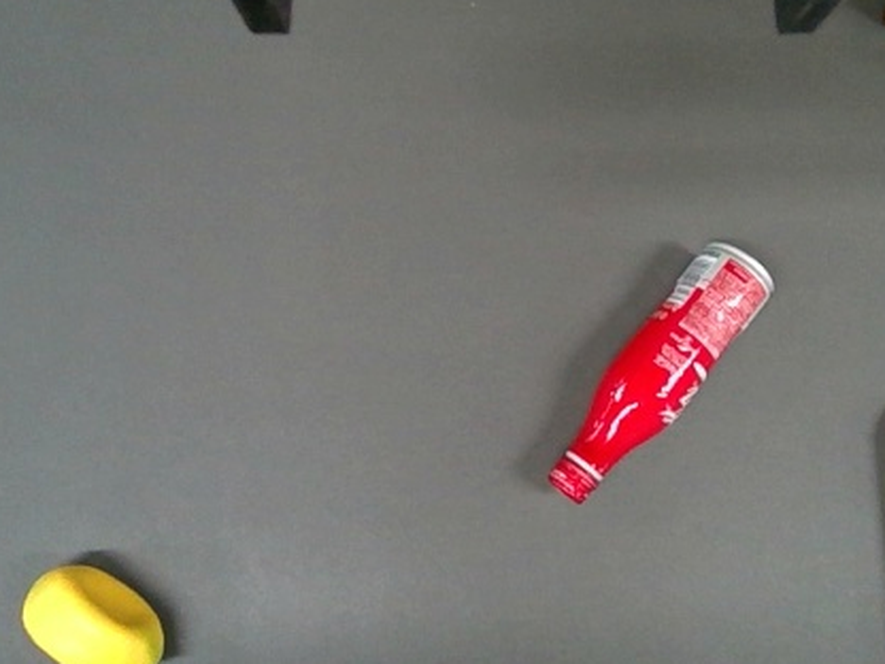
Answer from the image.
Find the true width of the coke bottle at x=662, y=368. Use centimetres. 5
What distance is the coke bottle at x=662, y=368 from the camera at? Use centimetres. 50
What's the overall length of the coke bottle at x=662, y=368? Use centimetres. 19
